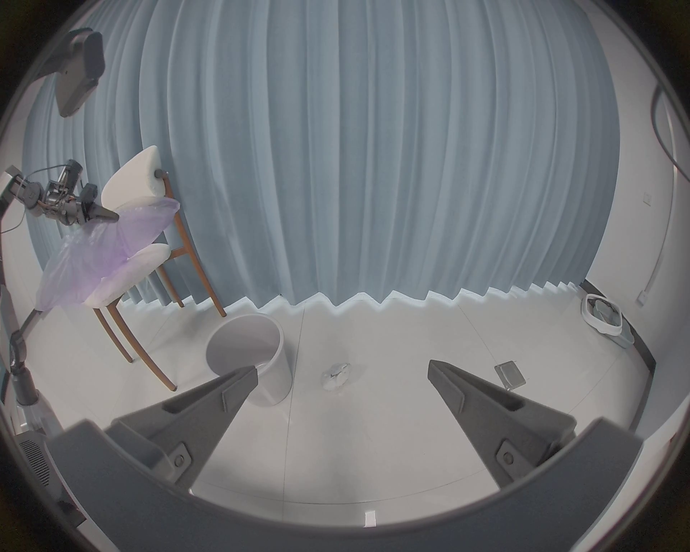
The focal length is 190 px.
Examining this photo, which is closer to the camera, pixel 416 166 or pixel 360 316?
pixel 416 166

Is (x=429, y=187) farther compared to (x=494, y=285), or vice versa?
(x=494, y=285)

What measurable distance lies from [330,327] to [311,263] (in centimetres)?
29.1

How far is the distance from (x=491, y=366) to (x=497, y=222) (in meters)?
0.60

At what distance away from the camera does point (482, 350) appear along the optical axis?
62.8 centimetres

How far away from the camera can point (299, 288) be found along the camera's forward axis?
0.81 m

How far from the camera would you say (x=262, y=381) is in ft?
1.30

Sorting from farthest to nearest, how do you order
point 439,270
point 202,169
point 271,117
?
point 439,270, point 202,169, point 271,117

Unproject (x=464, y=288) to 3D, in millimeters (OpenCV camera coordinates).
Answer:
(636, 59, 867)

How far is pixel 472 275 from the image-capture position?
813 mm

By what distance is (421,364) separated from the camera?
0.61 meters

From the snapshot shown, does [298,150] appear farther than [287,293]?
No

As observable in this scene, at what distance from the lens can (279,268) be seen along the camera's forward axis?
30.54 inches

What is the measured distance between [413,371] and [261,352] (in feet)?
1.81

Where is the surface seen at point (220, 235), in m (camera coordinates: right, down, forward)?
(-0.536, -0.184, 0.701)

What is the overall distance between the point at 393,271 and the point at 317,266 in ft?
1.12

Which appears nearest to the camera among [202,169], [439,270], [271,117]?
[271,117]

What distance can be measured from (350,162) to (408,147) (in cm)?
20.2

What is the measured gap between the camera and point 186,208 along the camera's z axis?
55.0 cm

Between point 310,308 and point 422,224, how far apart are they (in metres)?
0.63

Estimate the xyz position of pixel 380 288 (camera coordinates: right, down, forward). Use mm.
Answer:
(164, 49, 828)

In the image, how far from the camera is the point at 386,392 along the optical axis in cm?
54.0

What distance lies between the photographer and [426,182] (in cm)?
60.1
